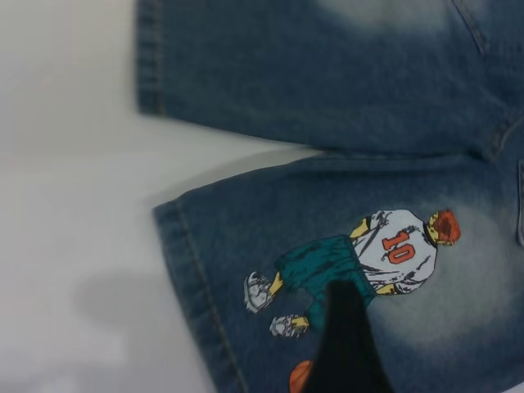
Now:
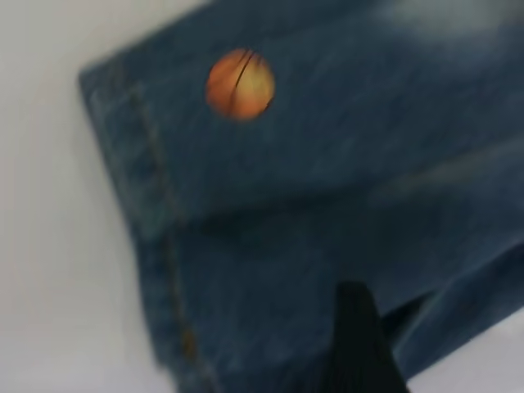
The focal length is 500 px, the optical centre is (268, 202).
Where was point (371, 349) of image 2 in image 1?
on the gripper
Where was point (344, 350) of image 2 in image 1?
on the gripper
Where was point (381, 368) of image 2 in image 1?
on the gripper
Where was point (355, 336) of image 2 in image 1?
on the gripper
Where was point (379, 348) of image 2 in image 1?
on the gripper
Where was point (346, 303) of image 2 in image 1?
on the gripper
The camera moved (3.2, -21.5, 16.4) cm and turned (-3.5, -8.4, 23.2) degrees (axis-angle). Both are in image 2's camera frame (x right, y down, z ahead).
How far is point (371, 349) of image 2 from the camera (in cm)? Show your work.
Match in image 1: it moves with the camera, so can't triangulate
Depth by eye ≈ 9.4 cm
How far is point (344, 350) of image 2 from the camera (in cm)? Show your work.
Match in image 1: it moves with the camera, so can't triangulate
Depth by eye ≈ 9.4 cm
